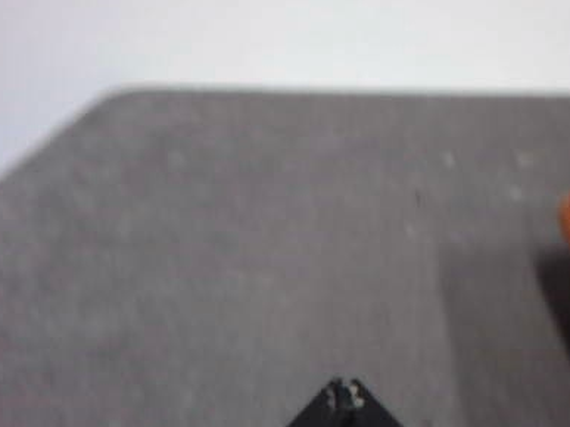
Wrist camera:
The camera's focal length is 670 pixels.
Q: Which of these is closer to the viewer: the spot at (497,360) or the spot at (170,128)?
(A) the spot at (497,360)
(B) the spot at (170,128)
A: (A)
Q: Would you say the spot at (304,152) sits under 30cm away from the camera?
(A) No
(B) Yes
A: (A)
Q: Find out if the spot at (504,25) is farther than 40cm from the camera
(A) No
(B) Yes
A: (B)
Q: Depth-wise, the spot at (368,19) or the spot at (399,355): which comes first?
(A) the spot at (368,19)
(B) the spot at (399,355)
A: (B)
